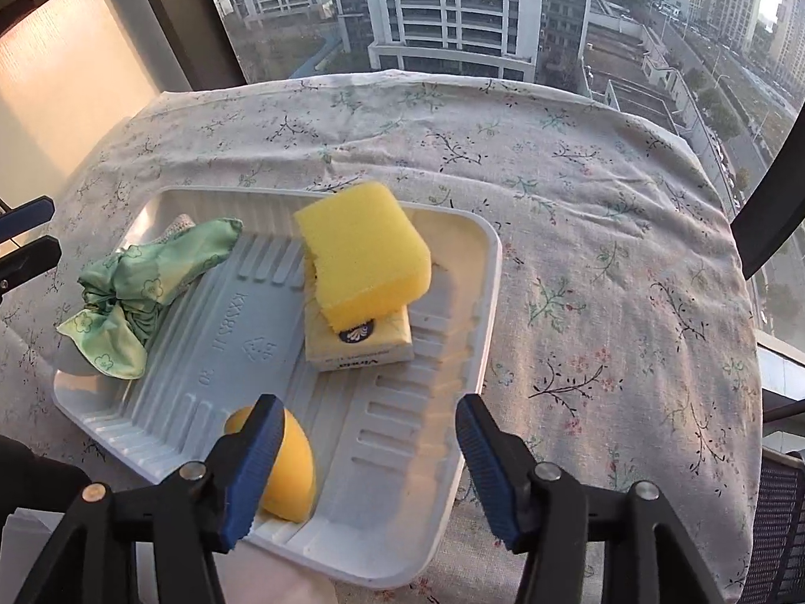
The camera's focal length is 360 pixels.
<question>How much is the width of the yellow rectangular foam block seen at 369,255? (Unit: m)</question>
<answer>0.051 metres</answer>
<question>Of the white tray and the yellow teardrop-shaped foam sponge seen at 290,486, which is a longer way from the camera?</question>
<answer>the white tray</answer>
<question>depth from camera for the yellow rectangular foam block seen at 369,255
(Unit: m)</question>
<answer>0.165 metres</answer>
